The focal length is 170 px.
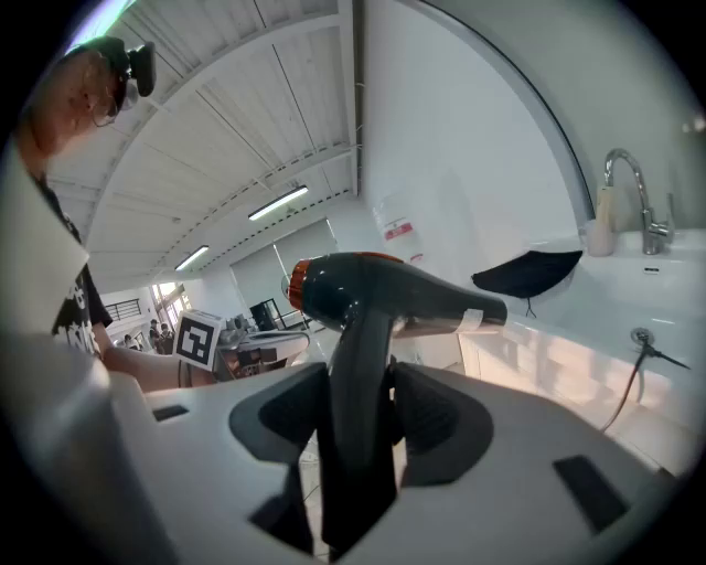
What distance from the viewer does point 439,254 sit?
4.567ft

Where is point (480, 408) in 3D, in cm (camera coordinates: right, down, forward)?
(4.8, 5.0, 4.6)

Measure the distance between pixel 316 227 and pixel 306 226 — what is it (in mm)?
258

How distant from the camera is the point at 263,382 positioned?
69mm

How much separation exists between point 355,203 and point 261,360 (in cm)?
425.2

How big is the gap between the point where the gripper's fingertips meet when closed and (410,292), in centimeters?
6.6

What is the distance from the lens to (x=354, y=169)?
282.0 centimetres

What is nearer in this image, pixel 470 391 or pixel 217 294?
pixel 470 391

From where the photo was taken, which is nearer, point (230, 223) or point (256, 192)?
point (256, 192)

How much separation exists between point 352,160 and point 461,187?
241.3 centimetres

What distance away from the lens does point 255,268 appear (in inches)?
158.33

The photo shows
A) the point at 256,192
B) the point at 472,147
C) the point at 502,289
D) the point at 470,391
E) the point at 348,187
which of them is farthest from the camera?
the point at 348,187

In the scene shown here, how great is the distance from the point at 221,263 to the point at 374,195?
451.1 cm

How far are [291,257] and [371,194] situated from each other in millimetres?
2488

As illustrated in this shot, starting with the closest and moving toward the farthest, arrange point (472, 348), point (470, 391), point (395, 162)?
point (470, 391) < point (472, 348) < point (395, 162)

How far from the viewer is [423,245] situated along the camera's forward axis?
109.1 cm

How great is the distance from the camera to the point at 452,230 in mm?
1078

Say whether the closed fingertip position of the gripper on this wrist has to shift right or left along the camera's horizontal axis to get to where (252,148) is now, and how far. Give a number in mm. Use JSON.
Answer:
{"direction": "left", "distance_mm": 1364}

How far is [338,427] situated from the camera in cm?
7.7

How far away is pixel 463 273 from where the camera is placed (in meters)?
1.126

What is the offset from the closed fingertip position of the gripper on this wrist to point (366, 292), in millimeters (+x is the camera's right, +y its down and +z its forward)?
(15, -44, 10)

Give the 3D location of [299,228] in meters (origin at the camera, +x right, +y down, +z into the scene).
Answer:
(-1.435, -1.306, 4.017)

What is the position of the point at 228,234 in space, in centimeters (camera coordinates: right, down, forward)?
(-303.9, -109.8, 335.4)

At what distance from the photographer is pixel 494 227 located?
69.2 centimetres

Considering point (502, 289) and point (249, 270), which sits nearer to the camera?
point (502, 289)

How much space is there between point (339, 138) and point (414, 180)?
1.697 m

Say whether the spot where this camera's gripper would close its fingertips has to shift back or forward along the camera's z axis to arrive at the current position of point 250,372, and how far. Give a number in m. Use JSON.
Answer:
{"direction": "forward", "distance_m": 0.089}
